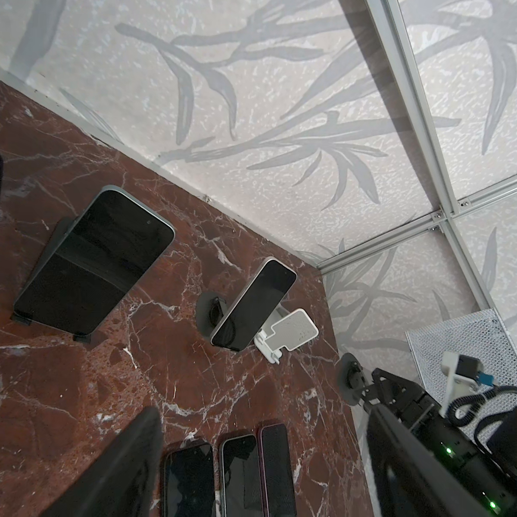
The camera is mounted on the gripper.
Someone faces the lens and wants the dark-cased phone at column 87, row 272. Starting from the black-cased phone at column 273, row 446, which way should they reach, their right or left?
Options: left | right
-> right
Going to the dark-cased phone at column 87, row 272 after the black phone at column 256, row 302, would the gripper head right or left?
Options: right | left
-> left
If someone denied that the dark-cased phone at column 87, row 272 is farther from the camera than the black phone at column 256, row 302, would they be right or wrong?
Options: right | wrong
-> right
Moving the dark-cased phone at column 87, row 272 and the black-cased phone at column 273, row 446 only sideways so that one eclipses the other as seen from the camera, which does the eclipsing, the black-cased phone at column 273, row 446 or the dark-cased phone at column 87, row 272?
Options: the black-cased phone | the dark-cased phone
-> the dark-cased phone
